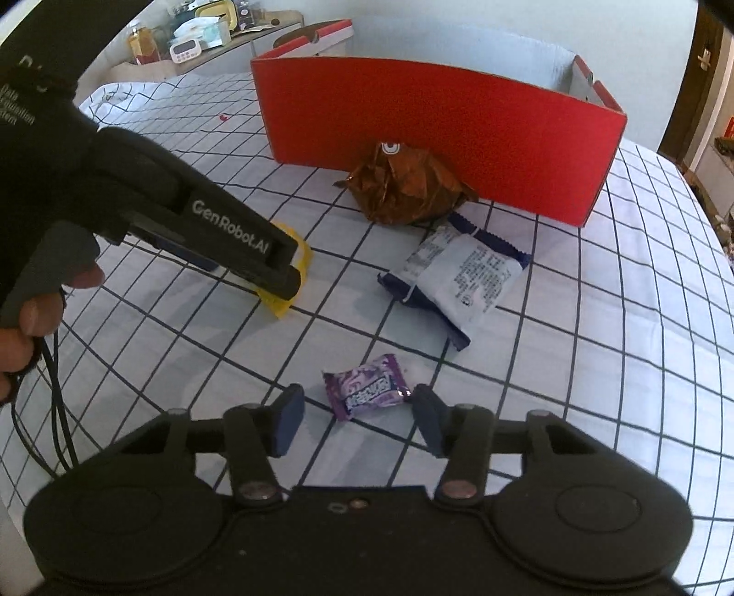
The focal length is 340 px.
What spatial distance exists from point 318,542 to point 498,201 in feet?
0.872

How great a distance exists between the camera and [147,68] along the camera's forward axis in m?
0.539

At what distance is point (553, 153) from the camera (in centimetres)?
18.9

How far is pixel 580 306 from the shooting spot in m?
0.194

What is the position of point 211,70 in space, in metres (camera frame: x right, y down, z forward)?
(-0.376, -0.609, 0.638)

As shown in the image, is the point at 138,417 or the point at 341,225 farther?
the point at 341,225

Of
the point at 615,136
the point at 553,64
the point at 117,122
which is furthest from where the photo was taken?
the point at 117,122

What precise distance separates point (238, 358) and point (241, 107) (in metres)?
0.396

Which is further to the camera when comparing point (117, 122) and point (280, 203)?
point (117, 122)

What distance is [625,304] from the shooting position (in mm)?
192

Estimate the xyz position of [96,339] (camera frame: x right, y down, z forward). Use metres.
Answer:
(-0.201, 0.020, 0.203)

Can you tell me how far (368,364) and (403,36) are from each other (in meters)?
0.391

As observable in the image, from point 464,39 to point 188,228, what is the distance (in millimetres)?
396

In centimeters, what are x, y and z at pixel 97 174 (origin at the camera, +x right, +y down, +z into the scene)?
(-7.5, -4.0, 7.0)

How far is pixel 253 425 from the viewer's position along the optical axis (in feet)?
0.268

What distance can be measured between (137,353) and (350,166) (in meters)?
0.224

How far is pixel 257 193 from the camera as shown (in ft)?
0.901

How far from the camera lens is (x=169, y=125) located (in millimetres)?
412

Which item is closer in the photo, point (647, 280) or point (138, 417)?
point (138, 417)

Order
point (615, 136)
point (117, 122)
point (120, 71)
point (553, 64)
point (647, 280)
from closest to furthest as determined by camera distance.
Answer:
point (615, 136) < point (647, 280) < point (553, 64) < point (117, 122) < point (120, 71)

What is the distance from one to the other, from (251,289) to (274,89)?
6.46 inches

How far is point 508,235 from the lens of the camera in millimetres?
231

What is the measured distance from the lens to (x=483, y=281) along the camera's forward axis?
0.621 feet
